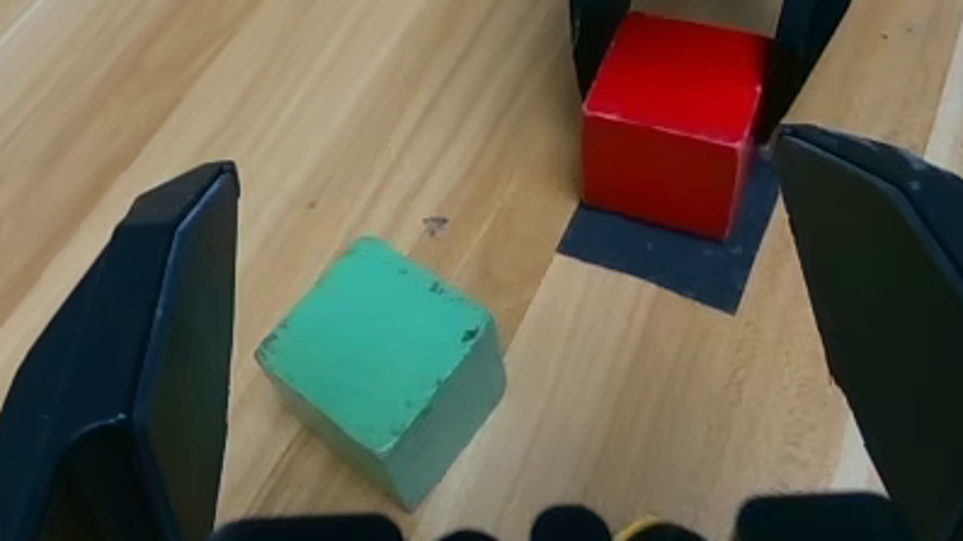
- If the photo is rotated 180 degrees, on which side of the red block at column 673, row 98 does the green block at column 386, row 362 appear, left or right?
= right
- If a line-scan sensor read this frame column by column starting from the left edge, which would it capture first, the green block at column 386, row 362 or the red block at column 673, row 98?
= the green block
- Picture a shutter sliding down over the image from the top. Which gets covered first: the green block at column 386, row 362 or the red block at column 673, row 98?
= the red block
